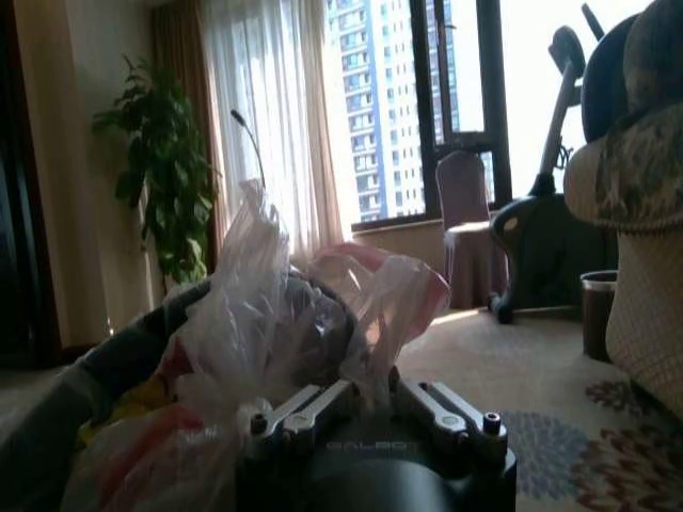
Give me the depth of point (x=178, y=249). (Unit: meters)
approximately 2.693 m

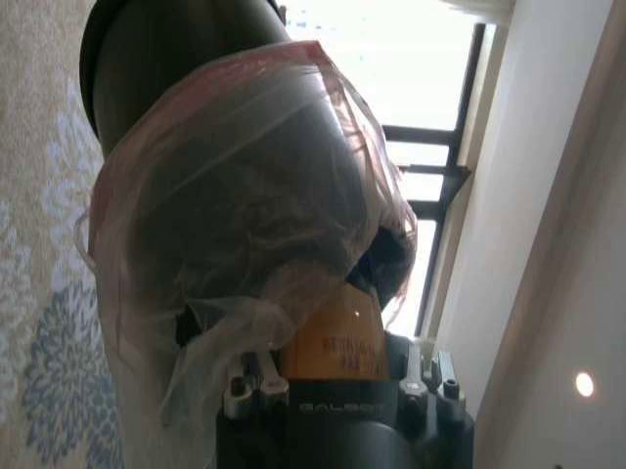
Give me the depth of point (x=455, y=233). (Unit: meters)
approximately 3.278 m

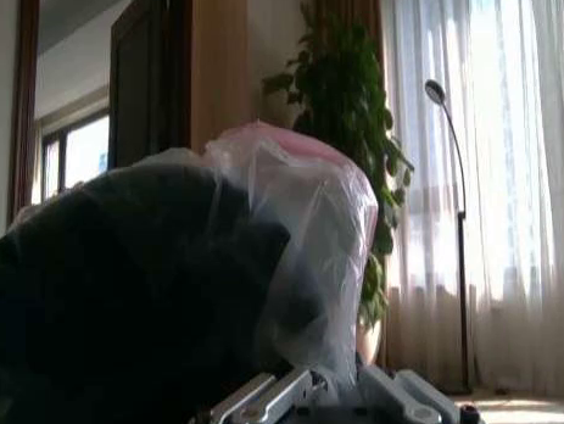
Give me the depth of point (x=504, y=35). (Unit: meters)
approximately 2.453 m

